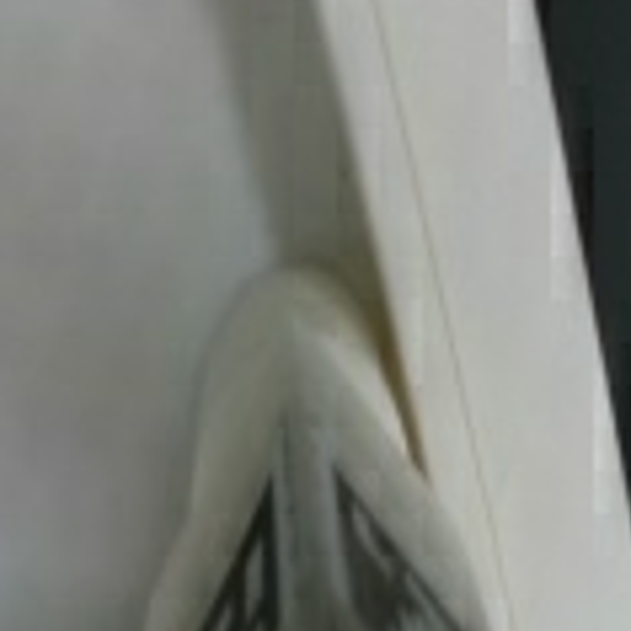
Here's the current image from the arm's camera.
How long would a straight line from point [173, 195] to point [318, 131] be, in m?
0.025 metres
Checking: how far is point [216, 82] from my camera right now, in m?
0.141 metres
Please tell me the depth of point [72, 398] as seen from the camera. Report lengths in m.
0.146 metres
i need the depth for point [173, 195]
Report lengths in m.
0.143 metres
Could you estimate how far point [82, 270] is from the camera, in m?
0.144 metres
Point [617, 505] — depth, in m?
0.130 metres
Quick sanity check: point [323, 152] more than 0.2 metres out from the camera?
no
